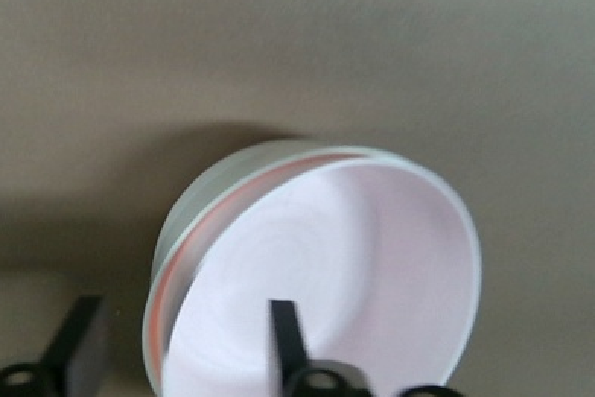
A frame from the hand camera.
need the TCP aimed at the white bowl near (221, 187), camera frame up or down? Tell me briefly.

Looks like up.

The white bowl near (221, 187) — how far ahead of the fingertips along the approach axis? Tell me briefly.

Roughly 1.8 centimeters.

How far do I need to slide sideways to line up with the white bowl near (221, 187)? Tell me briefly.

Should be 1.0 centimeters right.

